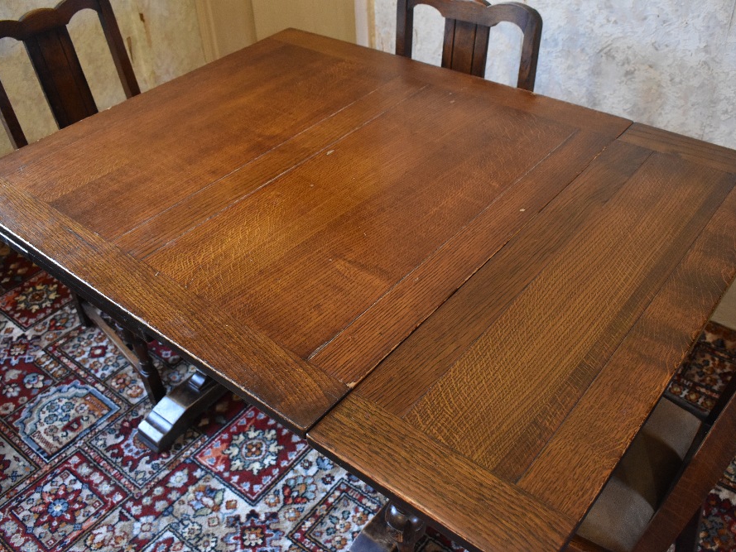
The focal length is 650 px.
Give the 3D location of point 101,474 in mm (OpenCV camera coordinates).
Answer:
(-729, 543, 1800)

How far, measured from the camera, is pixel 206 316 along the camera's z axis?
1.15m

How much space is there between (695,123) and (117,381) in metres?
2.02

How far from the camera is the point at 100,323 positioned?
2.00 metres

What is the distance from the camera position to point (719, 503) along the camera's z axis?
1.70 m

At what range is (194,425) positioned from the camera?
192cm

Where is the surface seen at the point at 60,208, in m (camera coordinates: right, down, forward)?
(-0.66, -0.15, 1.41)

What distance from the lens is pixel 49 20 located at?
70.6 inches

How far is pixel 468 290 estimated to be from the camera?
1.19 metres

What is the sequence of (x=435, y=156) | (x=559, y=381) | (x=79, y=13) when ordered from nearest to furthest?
(x=559, y=381) → (x=435, y=156) → (x=79, y=13)

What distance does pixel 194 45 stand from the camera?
123 inches

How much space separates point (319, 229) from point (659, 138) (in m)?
0.89

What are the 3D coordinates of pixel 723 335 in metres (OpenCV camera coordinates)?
(1.21, 0.20, 2.20)

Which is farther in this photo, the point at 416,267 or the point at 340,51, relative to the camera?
the point at 340,51

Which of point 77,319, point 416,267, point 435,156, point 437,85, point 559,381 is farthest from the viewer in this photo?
point 77,319

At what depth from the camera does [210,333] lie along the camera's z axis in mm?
1122

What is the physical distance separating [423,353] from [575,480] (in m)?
0.31

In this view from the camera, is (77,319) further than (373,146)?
Yes

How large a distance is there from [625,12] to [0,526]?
234cm

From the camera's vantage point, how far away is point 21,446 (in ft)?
6.15

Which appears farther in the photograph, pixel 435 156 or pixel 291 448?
pixel 291 448

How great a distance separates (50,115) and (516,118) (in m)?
2.02

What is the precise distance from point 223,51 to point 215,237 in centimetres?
219
